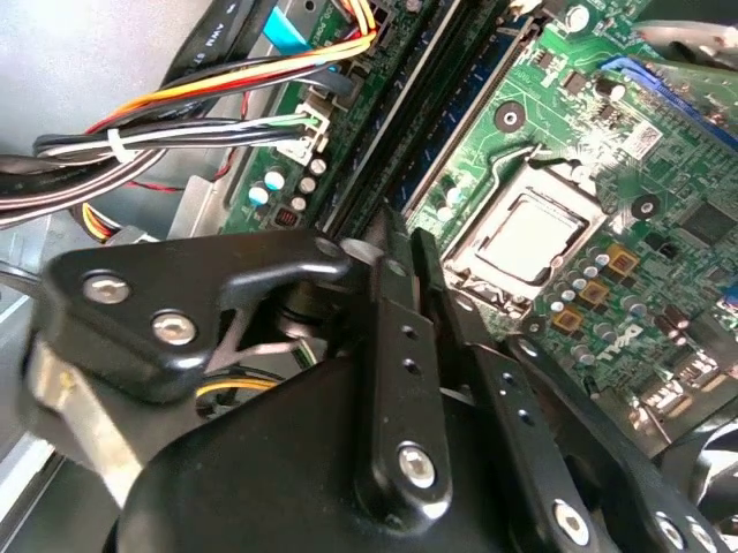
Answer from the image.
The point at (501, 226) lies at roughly 19.5 centimetres from the camera.
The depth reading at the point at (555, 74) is 16.7 centimetres.
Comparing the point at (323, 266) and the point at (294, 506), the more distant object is the point at (323, 266).
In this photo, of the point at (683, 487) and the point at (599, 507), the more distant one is the point at (683, 487).
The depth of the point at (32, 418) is 7.7 centimetres.
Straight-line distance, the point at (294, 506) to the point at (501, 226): 15.8 centimetres.
